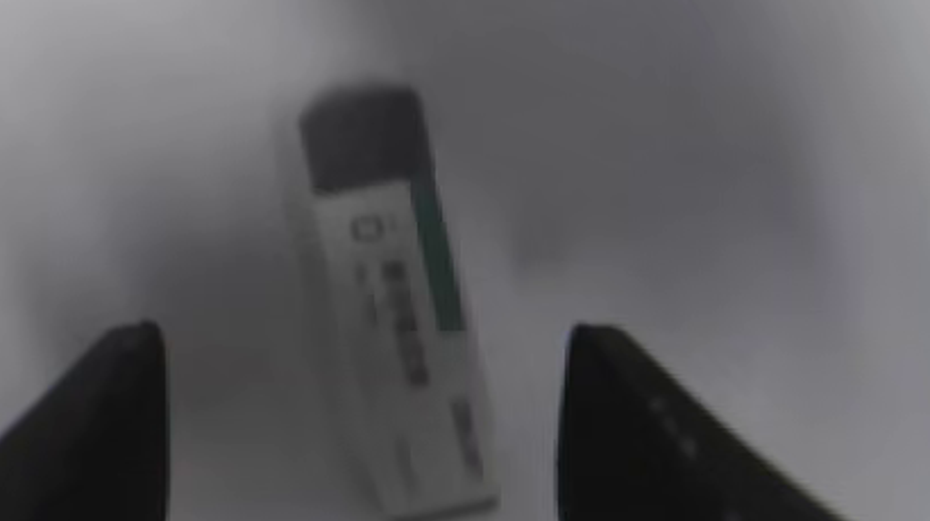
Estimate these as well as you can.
- tcp to the grey-and-white eraser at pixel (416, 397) along the approach axis, how far
A rough figure will do.
- 2 centimeters
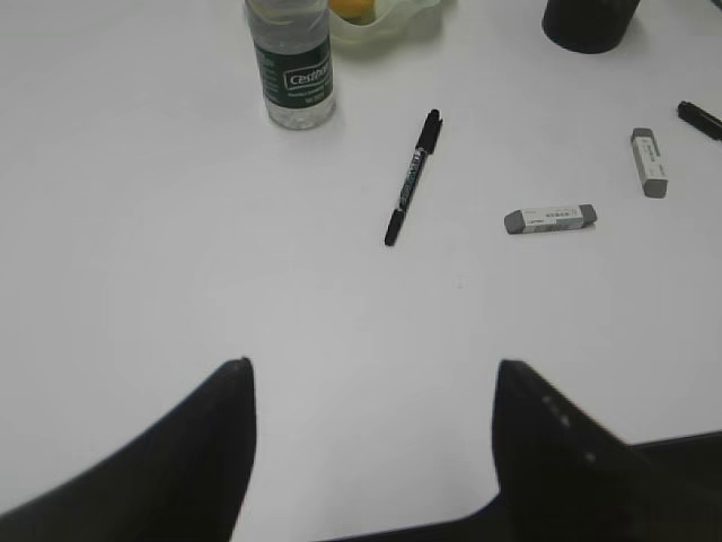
- tcp to the bottle at pixel (289, 28) along the approach axis, how far
A rough figure will do.
- 32 centimeters
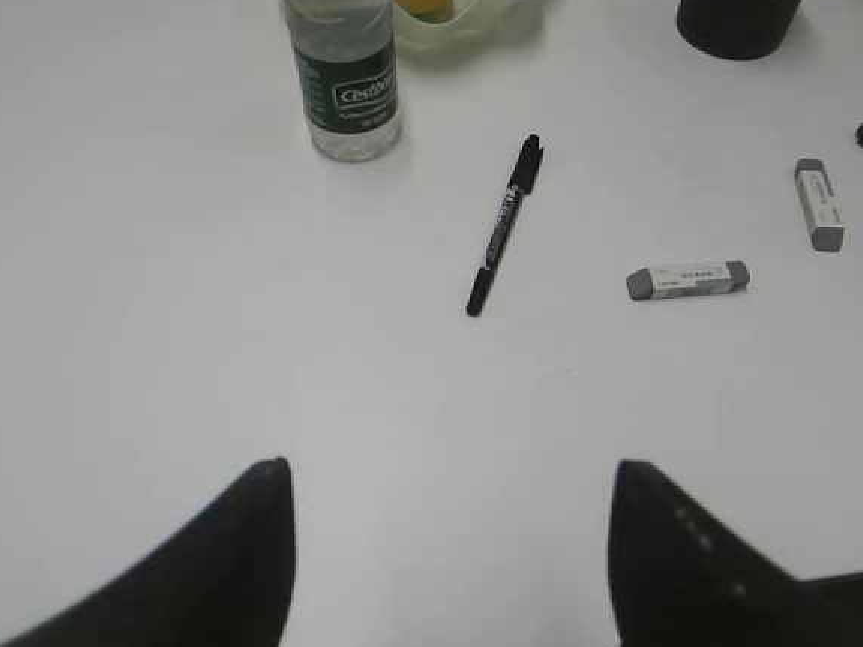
- tcp to the bottle along the approach axis, how far
A rough figure will do.
- 32 centimeters
